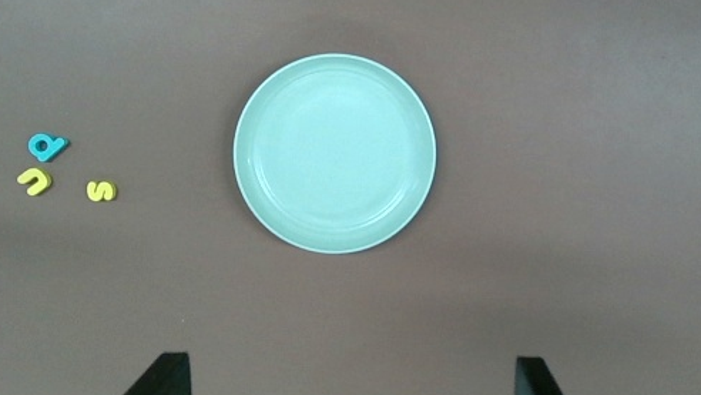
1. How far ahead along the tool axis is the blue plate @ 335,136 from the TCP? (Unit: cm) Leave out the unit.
41
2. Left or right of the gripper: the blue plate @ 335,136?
left
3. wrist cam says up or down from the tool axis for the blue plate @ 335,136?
up
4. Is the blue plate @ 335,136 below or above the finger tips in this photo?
above
